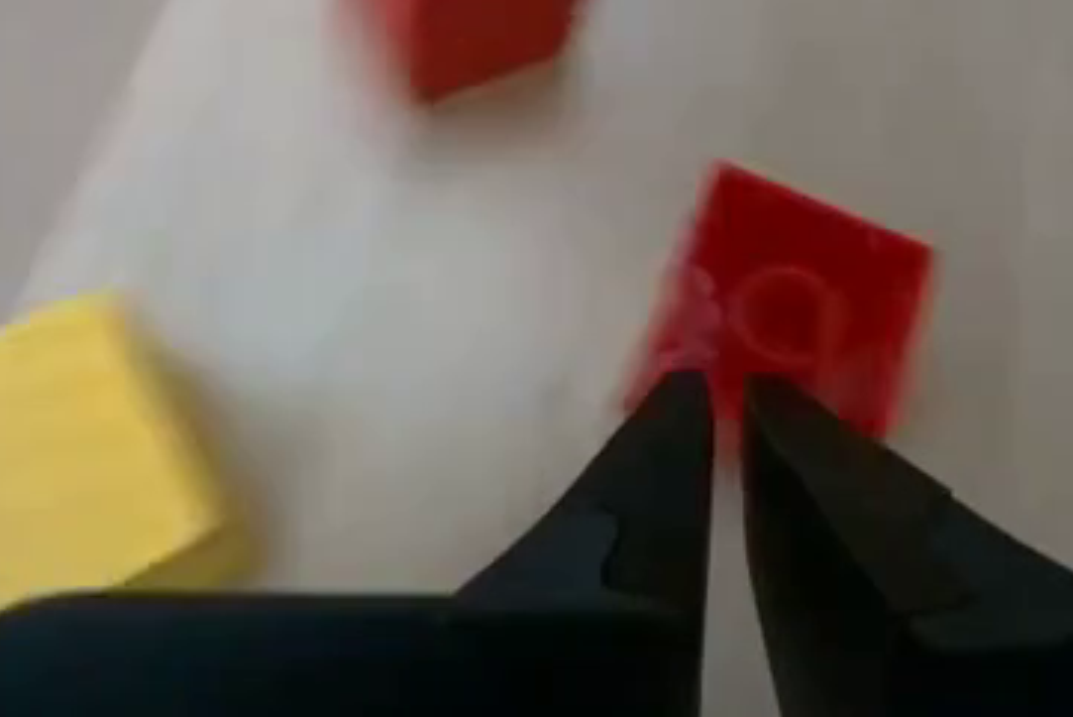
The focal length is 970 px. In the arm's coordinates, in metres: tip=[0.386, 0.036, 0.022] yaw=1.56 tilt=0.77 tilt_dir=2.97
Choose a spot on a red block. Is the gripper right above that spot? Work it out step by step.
Red block: pixel (795, 284)
Going straight down, the gripper lands at: (652, 464)
Offset right in the picture ~ 0.015 m
Offset up in the picture ~ 0.019 m
Picture right, in the arm's axes = (cos(yaw), sin(yaw)) = (cos(1.56), sin(1.56)) = (0.011, 1.000)
Picture up, in the arm's axes = (-sin(yaw), cos(yaw)) = (-1.000, 0.011)
Move = offset right * picture right + offset up * picture up = 0.015 * (0.011, 1.000) + 0.019 * (-1.000, 0.011) = (-0.019, 0.015) m
Target = tip + move = (0.386, 0.036) + (-0.019, 0.015) = (0.367, 0.051) m
Distance to move = sqrt((-0.019)**2 + 0.015**2) = 0.024 m
Lined up (within 0.02 m)? 0.024 >= 0.02, so no
